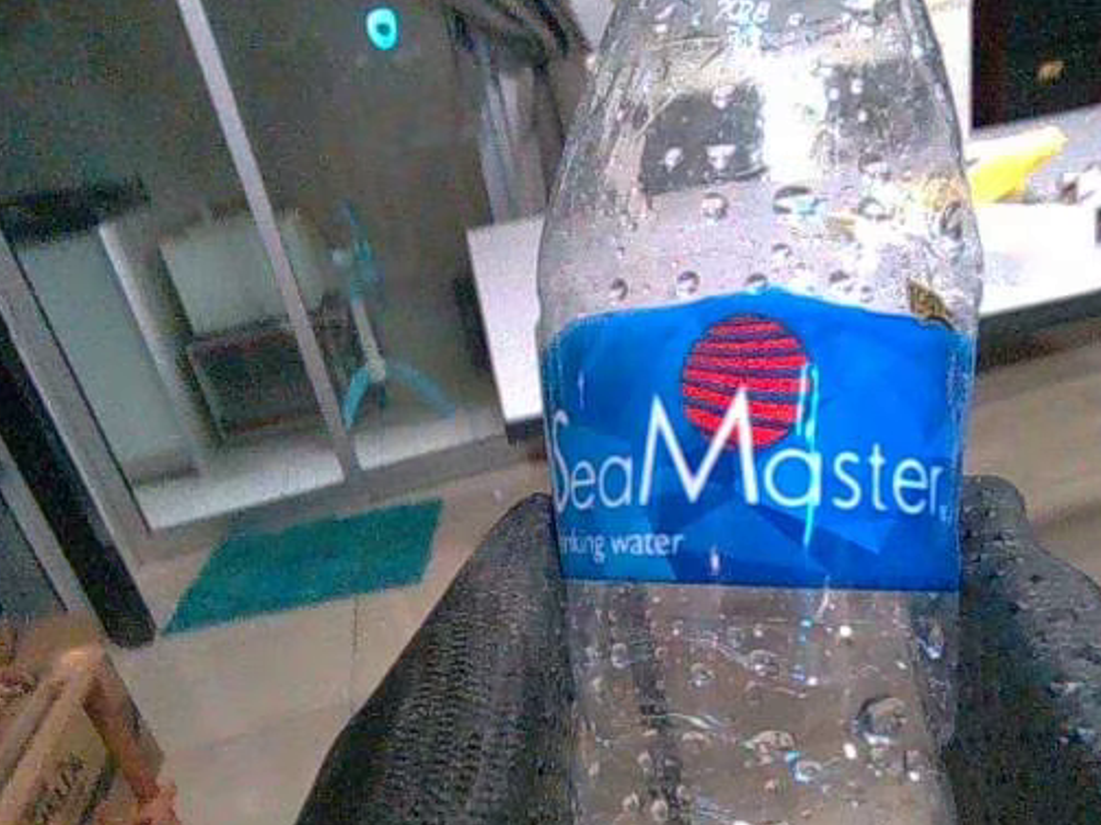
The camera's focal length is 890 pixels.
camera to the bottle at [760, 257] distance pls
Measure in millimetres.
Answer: 80 millimetres.
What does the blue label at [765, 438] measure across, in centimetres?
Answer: 2.5 centimetres.
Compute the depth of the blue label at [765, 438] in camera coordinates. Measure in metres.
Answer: 0.076 metres.
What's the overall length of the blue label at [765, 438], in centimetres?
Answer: 4.0 centimetres.
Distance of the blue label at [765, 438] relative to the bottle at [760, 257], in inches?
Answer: 0.7 inches.
